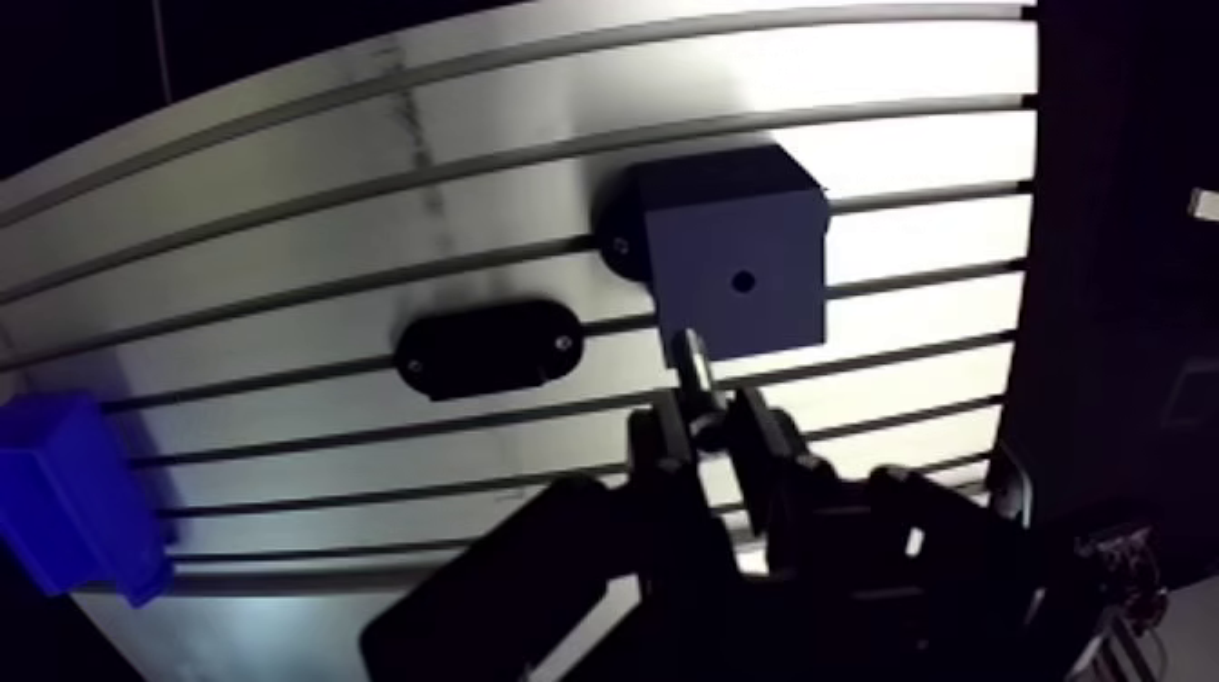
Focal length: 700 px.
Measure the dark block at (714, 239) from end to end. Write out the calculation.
Actual size ≈ 9.5 cm
Edges: (702, 155), (732, 358)
Size in pixels = √((732 - 702)² + (358 - 155)²) = 205 px
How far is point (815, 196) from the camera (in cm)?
26.6
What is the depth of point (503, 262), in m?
0.360
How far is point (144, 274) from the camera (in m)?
0.352
